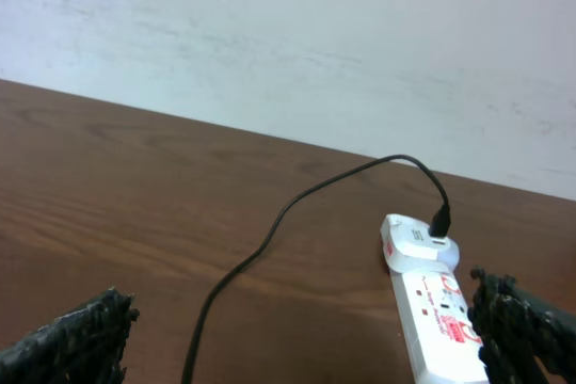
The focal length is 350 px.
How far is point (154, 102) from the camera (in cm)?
60.7
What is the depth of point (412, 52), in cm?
52.8
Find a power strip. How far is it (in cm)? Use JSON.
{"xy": [422, 256], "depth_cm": 33.0}
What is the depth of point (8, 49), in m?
0.58
